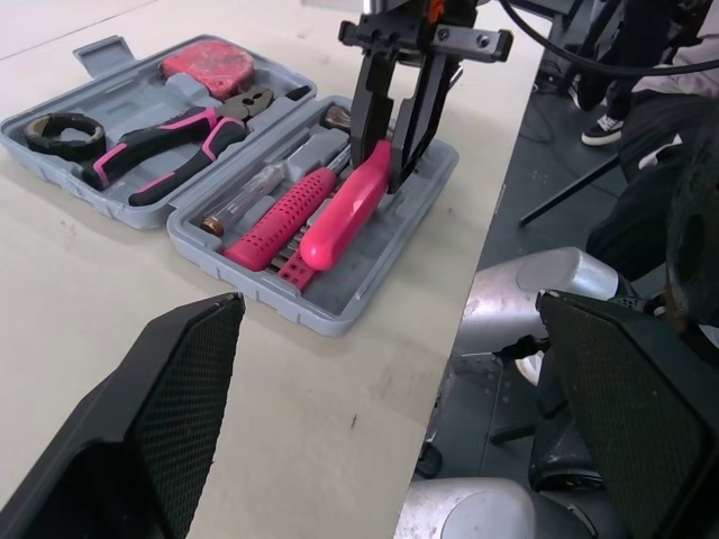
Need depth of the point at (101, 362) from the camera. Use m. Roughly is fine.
Somewhere near 0.20 m.
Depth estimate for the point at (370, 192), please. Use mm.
Somewhere near 235 mm.
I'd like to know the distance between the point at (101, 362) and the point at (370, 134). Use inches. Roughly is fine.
Around 7 in.
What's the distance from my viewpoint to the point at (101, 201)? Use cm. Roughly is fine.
It's 24 cm away.
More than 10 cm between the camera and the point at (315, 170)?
Yes.
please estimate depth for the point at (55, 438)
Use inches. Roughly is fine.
The camera is 2 in from the point at (55, 438).
